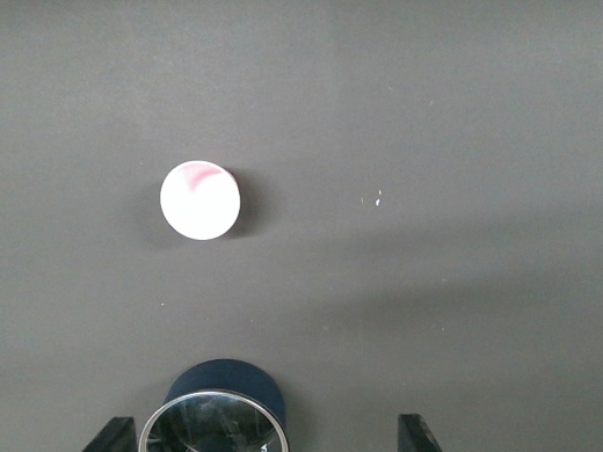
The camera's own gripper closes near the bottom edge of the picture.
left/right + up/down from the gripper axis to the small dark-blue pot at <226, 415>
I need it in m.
0.073 m left, 0.134 m down
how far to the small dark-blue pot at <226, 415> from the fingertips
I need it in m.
0.383 m
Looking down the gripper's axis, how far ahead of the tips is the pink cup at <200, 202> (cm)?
29.5 cm
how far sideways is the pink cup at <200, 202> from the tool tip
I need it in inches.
3.4 in left
